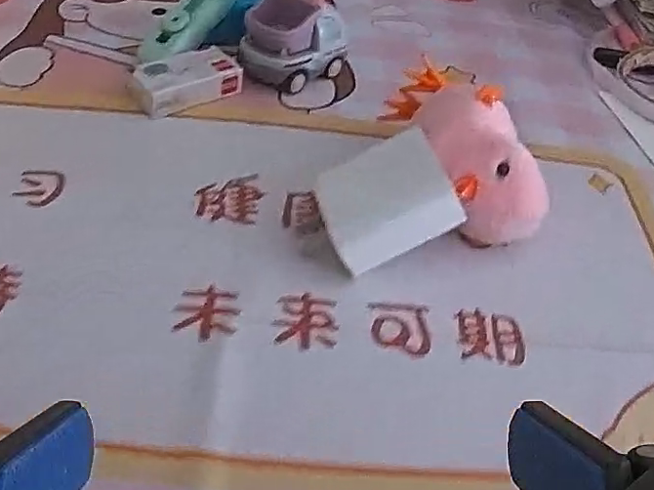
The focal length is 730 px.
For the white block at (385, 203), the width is 5.0 cm.
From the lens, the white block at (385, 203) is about 27.1 cm away.
